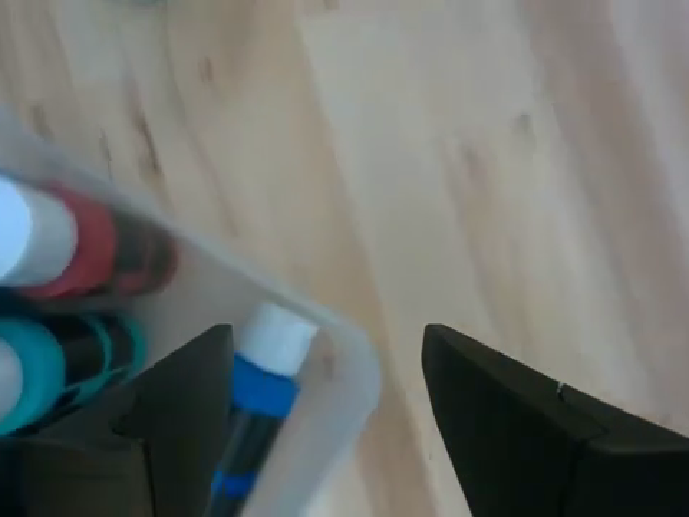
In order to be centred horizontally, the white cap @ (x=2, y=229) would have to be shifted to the right.
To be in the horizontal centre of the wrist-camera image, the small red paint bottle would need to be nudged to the right.
